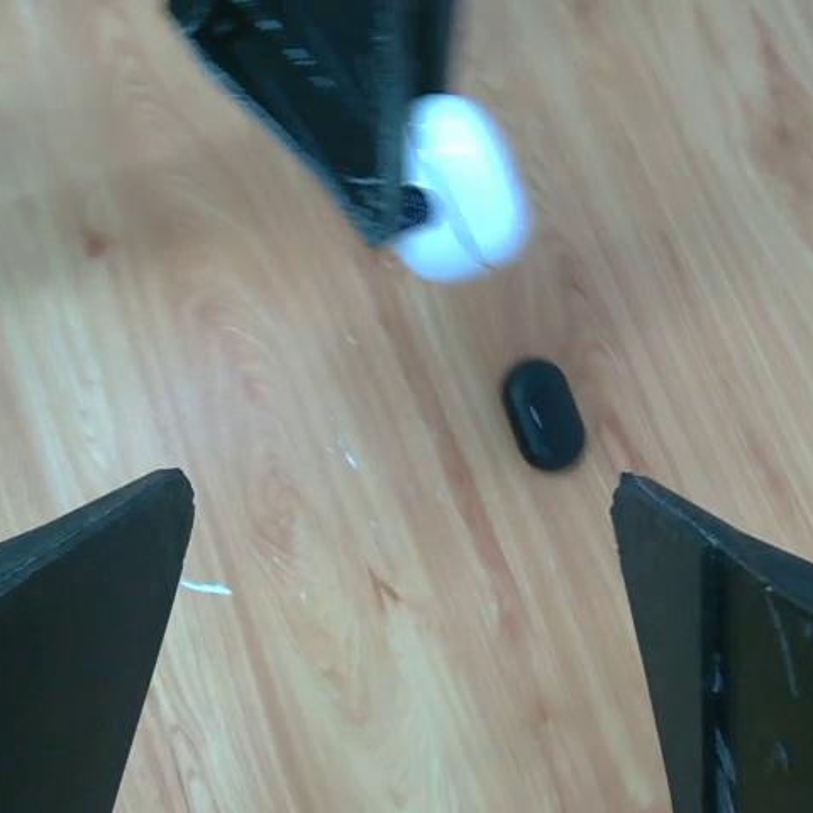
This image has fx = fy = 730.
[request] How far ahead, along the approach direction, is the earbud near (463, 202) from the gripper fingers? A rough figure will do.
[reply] The earbud near (463, 202): 0.09 m.
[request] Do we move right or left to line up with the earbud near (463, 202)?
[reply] I'd say right.
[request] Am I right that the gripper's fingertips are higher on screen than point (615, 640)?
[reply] Yes.
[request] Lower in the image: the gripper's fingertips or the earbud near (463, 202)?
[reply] The gripper's fingertips are lower in the image.
